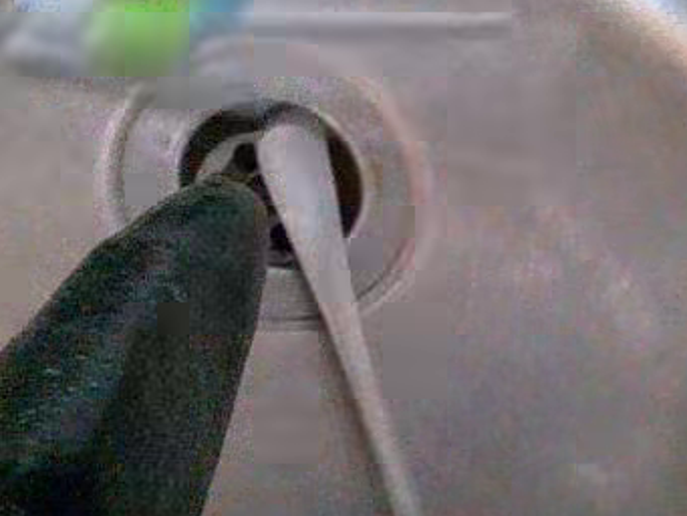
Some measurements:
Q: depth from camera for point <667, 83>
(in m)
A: Approximately 0.261 m.
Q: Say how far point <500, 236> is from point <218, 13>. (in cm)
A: It's about 10.6 cm.
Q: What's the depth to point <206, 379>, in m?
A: Maybe 0.084 m.
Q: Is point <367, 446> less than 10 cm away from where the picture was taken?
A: Nope
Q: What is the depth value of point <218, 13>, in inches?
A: Somewhere near 9.4 in.
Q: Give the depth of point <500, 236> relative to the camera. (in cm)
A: 23.9 cm.
